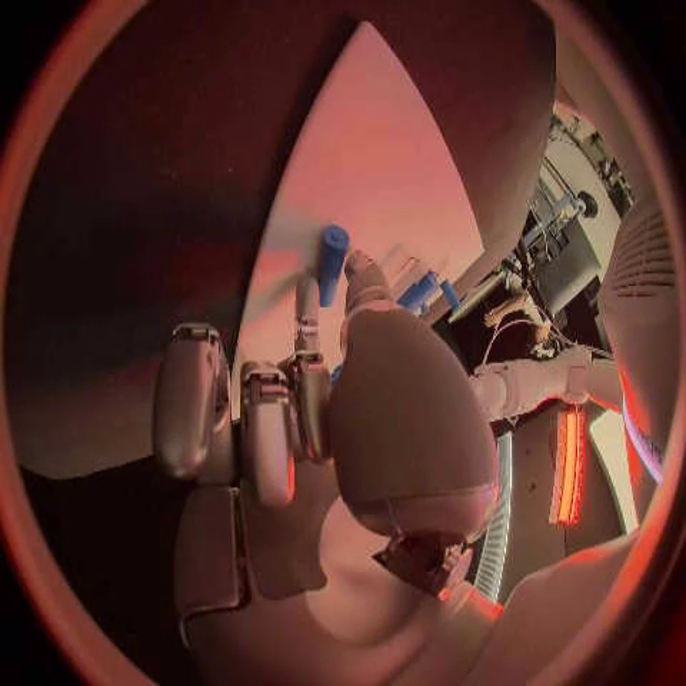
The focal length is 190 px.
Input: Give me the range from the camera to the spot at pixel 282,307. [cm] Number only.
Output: 13.6
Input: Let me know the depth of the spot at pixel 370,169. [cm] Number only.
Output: 8.1
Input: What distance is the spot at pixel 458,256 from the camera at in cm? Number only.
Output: 23.0
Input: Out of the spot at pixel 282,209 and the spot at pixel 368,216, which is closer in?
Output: spot at pixel 282,209
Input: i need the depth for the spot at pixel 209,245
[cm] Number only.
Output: 7.4
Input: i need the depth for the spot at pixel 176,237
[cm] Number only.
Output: 6.2
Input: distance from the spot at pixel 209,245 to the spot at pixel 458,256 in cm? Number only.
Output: 28.4
